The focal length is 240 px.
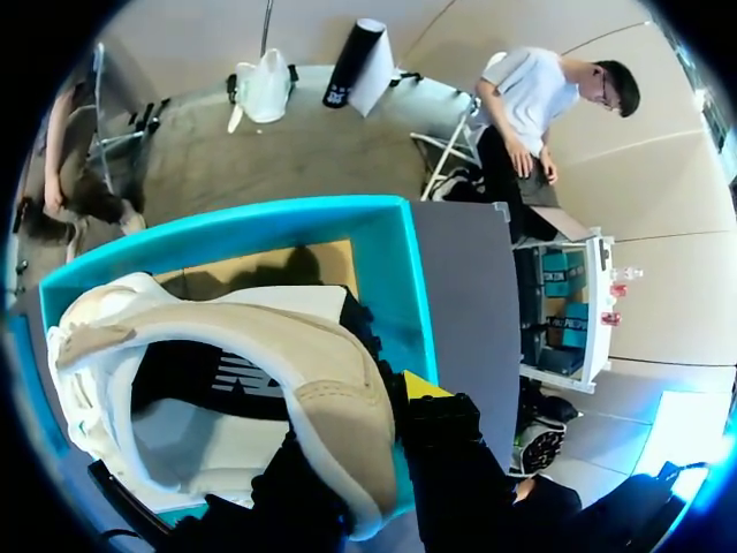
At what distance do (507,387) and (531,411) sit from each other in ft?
3.860

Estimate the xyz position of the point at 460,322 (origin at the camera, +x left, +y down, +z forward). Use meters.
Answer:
(-0.120, 0.062, 0.374)

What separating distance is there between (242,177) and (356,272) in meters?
0.967

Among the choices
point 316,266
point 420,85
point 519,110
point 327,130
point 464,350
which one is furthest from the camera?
point 420,85

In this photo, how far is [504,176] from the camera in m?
0.785

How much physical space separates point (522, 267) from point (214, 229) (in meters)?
1.429

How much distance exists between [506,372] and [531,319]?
0.979 meters

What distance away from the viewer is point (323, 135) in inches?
40.79

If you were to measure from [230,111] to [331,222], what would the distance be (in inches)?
51.43

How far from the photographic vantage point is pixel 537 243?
3.683 ft

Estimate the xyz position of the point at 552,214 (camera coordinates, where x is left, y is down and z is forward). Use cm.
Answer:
(-64.6, -26.5, 75.0)

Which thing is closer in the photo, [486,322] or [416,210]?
[416,210]

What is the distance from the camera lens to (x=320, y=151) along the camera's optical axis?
3.384 ft

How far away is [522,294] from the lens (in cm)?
125.0

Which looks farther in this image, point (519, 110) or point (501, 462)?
point (519, 110)

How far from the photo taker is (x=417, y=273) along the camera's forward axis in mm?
173

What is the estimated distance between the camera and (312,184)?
1015mm

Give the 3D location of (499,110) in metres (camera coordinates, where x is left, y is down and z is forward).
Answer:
(-0.444, -0.675, 0.688)

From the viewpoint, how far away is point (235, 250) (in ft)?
0.675

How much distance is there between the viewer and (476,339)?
38.8 cm

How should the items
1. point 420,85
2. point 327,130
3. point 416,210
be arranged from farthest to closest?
1. point 420,85
2. point 327,130
3. point 416,210

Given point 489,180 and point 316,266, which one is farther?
point 489,180

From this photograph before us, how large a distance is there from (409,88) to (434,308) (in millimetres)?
1678
